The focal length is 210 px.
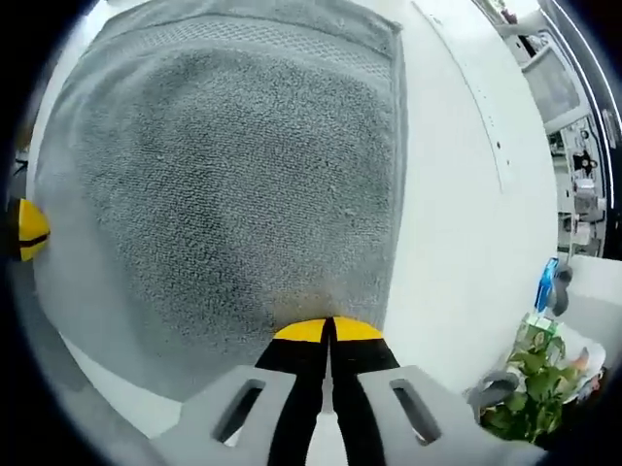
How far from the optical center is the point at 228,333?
9.3 centimetres

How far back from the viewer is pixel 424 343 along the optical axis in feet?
0.473

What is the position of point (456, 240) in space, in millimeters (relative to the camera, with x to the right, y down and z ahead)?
(111, 12, 145)

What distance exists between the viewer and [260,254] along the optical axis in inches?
3.88

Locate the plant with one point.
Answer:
[530, 383]

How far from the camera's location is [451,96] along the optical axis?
0.140m

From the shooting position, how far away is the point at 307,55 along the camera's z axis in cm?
10.0

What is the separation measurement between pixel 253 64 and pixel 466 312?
0.277m

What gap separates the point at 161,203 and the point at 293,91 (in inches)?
3.77

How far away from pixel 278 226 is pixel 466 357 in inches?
11.22

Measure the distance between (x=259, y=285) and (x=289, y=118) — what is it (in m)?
0.090

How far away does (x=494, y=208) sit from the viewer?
16.4 cm

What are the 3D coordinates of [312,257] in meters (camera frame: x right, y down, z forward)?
(-0.005, 0.016, 0.106)

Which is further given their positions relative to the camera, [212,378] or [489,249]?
[489,249]

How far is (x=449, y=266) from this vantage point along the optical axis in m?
0.144

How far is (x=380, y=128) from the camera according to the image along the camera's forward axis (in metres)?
0.117

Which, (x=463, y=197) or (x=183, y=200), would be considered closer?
(x=183, y=200)

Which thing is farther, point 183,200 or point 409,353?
point 409,353
